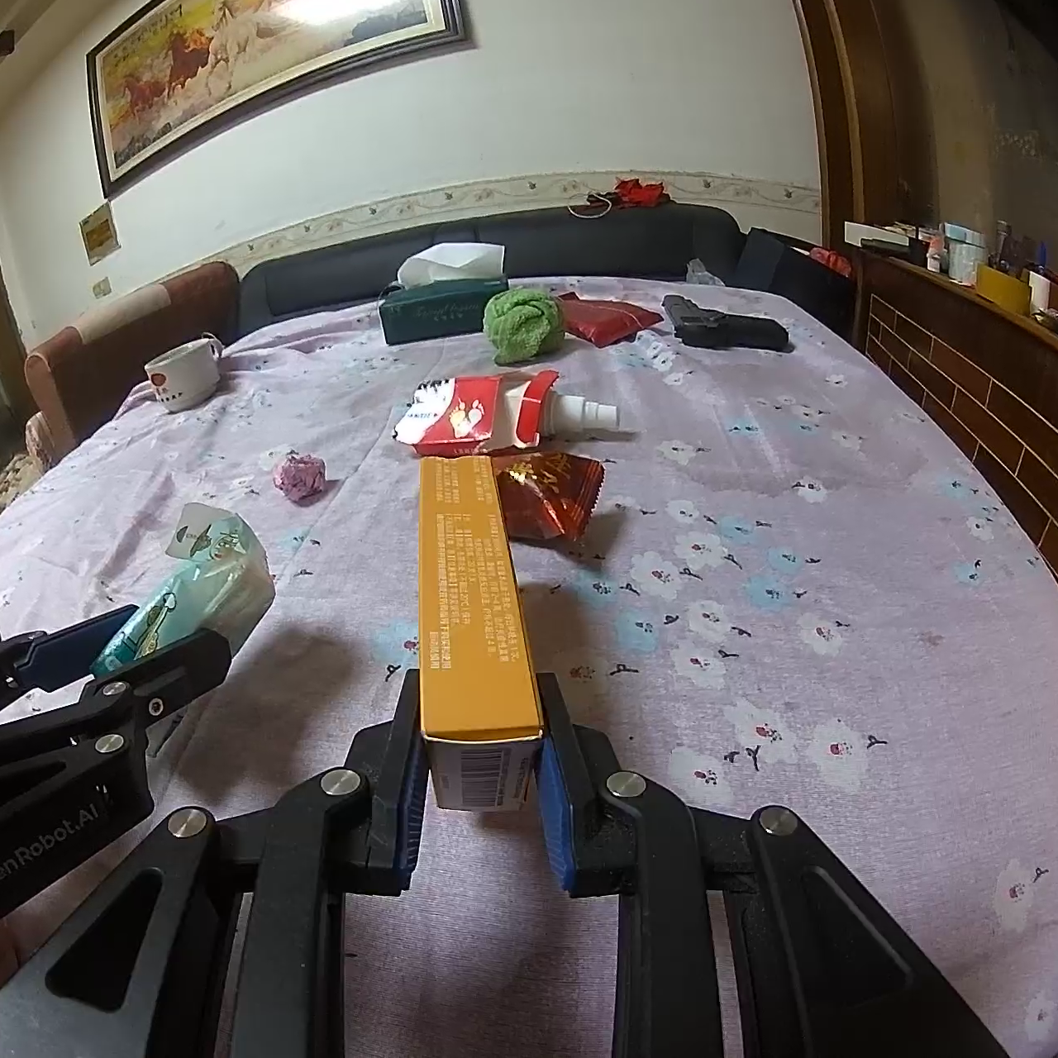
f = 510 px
the long orange carton grasp width: 0.023 meters
the long orange carton observed depth: 0.118 meters
